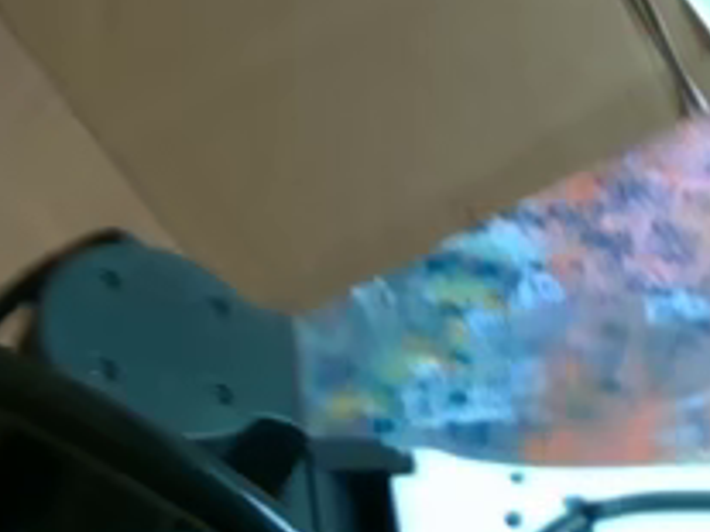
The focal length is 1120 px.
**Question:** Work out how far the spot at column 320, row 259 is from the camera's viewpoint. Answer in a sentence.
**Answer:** Looking through the camera, the spot at column 320, row 259 is about 98.9 cm away.

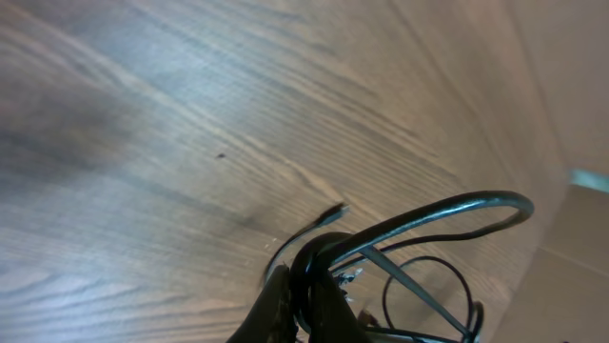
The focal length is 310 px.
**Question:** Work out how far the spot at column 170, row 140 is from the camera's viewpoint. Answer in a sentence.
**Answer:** Looking through the camera, the spot at column 170, row 140 is about 25.1 cm away.

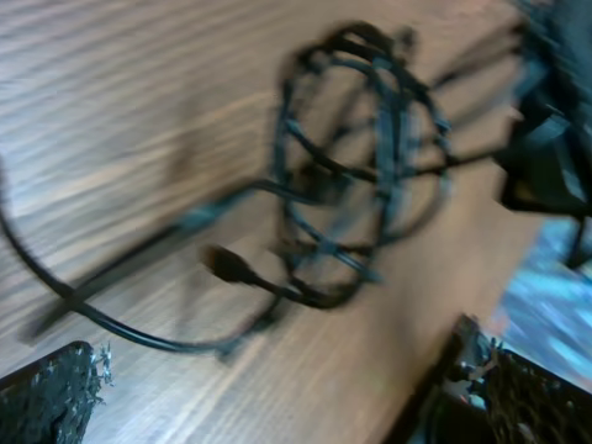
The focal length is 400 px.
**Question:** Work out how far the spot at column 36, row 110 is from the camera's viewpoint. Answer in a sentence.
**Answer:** Looking through the camera, the spot at column 36, row 110 is about 20.9 cm away.

